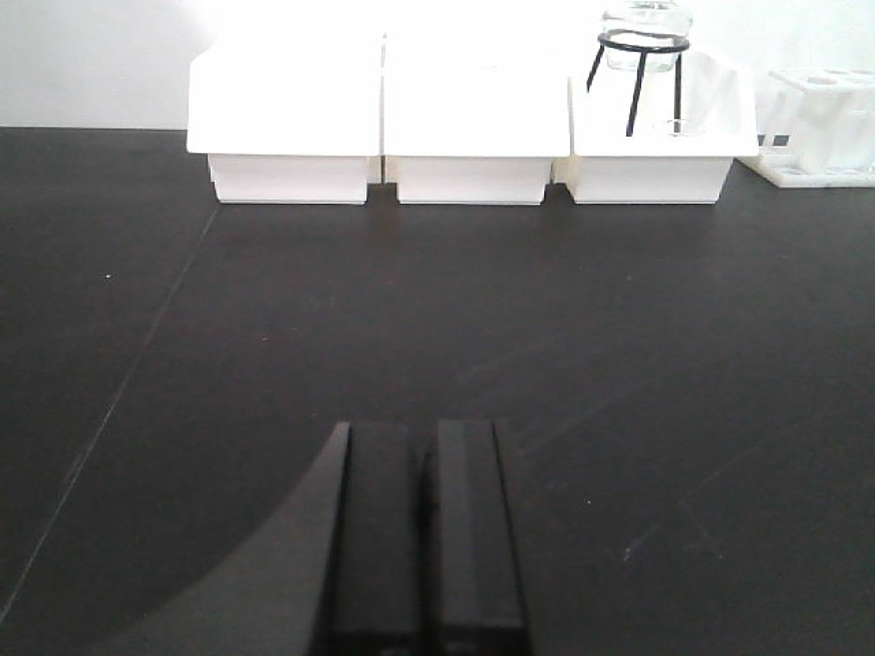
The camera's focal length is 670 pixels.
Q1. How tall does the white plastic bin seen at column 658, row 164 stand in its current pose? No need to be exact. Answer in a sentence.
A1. It stands 99 millimetres high.

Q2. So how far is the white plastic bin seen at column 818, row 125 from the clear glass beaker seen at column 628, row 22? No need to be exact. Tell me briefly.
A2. Straight line: 223 millimetres.

